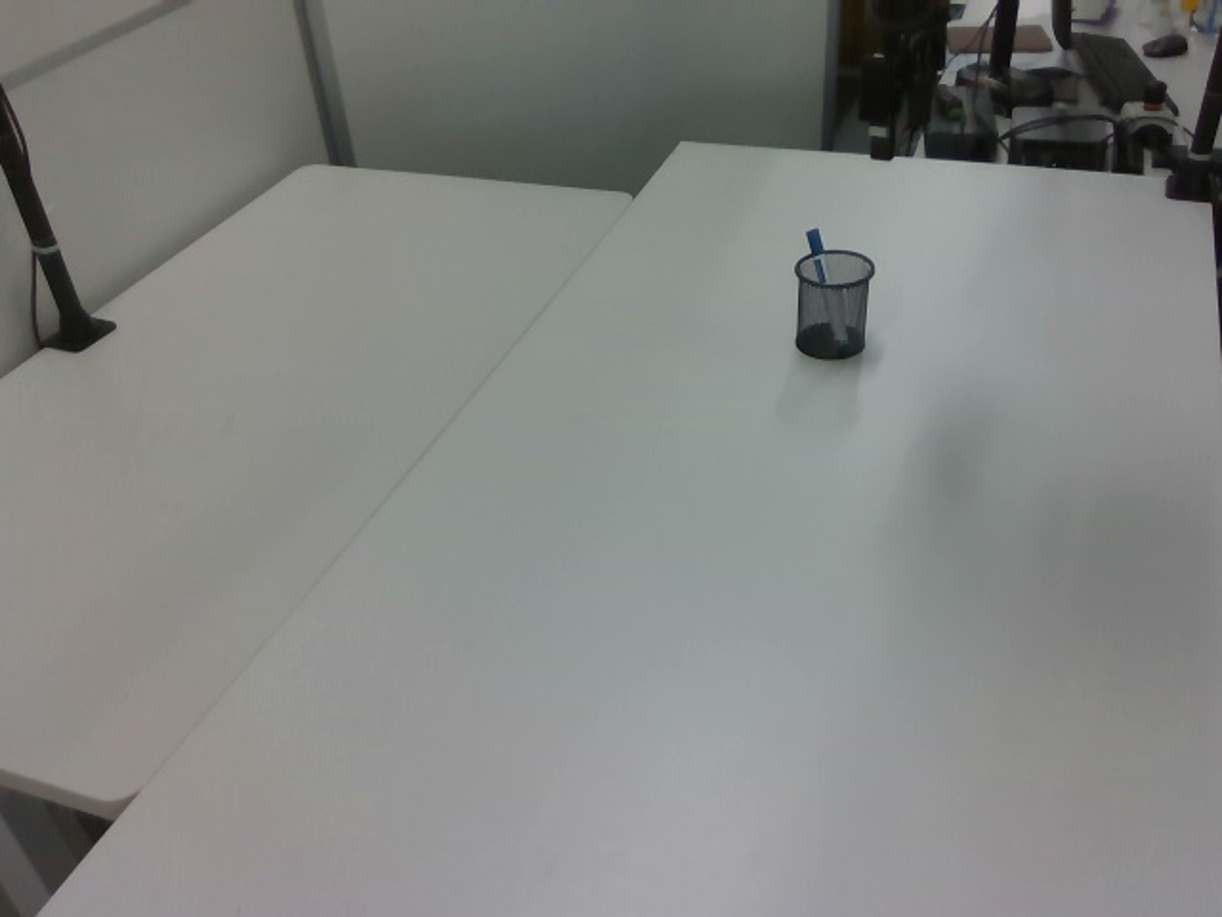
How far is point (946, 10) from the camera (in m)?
1.03
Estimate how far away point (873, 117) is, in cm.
105.1
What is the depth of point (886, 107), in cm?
104.2
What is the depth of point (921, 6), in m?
1.02
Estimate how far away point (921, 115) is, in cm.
115.0
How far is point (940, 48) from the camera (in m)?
1.12
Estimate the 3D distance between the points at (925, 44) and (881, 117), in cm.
9.1
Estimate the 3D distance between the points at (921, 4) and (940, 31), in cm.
10.0
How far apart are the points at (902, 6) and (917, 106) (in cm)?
14.4
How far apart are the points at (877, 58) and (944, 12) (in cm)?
7.3
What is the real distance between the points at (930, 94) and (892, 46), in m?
0.11
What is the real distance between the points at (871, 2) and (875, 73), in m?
0.07
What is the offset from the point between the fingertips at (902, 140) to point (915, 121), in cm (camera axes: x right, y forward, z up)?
2.0, 2.7, 2.6
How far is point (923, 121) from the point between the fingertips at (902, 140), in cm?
4.3
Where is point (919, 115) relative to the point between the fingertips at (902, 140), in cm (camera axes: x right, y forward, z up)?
2.2, 2.2, 3.1
